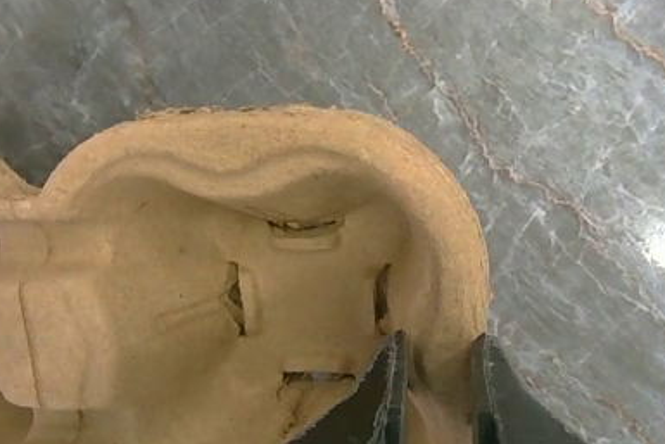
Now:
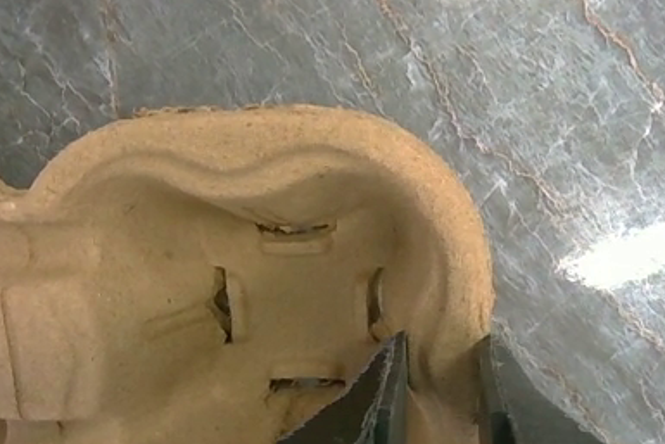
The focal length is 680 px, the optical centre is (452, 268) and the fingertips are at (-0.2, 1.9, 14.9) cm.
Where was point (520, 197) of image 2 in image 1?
[560, 226]
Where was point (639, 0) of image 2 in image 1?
out of view
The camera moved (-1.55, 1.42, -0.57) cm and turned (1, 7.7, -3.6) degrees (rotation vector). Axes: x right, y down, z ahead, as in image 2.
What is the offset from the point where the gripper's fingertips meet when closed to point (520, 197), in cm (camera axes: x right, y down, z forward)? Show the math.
Same point in image 1: (560, 226)
Lens distortion: small
Without the rotation = (560, 226) rotated by (-1, -7.7, 3.6) degrees = (470, 242)
Disparity in x = 470 - 520 = -50 px
Pixels from centre = 470 - 452 = 18 px
Depth = (focal length * move right - pixels from centre * move ahead) / disparity = (680 * (-1.55) - 18 * (-0.57)) / (-50) = (-1054 - (-10.26)) / (-50) = -1043.74 / (-50) = 20.9 cm
Right of the camera = (x - centre x) * depth / focal length = (520 - 452) * 20.9 / 680 = 2.1 cm
Down from the camera = (y - centre y) * depth / focal length = (197 - 268) * 20.9 / 680 = -2.2 cm
From the fingertips = (right, down, depth) - fingertips = (2.1, -2.2, 20.9) - (-0.2, 1.9, 14.9) = (2.3, -4.1, 6.0) cm
Is that point where the fingertips would close? no
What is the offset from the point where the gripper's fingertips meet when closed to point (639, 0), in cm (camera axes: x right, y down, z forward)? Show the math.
Same point in image 1: out of view, so can't triangulate
Depth by eye: about 19.7 cm
Right of the camera = (x - centre x) * depth / focal length = (639 - 452) * 19.7 / 680 = 5.4 cm
Down from the camera = (y - centre y) * depth / focal length = (0 - 268) * 19.7 / 680 = -7.8 cm
From the fingertips = (right, down, depth) - fingertips = (5.4, -7.8, 19.7) - (-0.2, 1.9, 14.9) = (5.6, -9.7, 4.8) cm
Is that point where the fingertips would close? no
